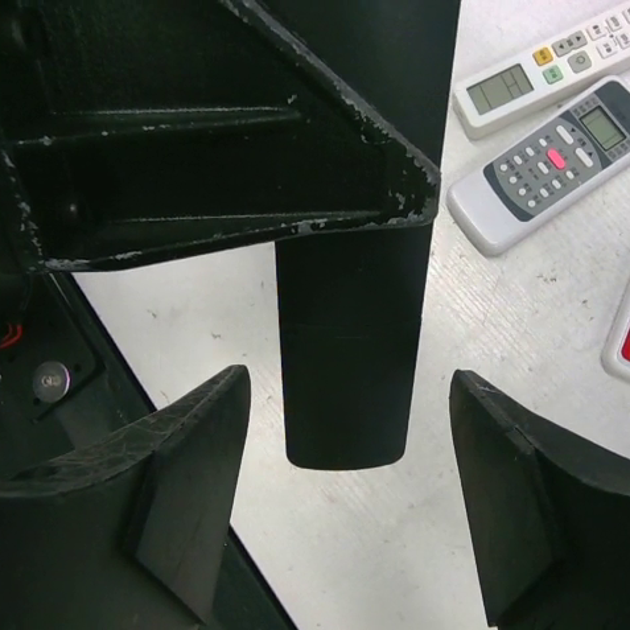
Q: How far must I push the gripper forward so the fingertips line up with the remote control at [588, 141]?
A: Approximately 20.7cm
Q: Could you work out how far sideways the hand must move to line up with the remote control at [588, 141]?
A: Right: 14.6cm
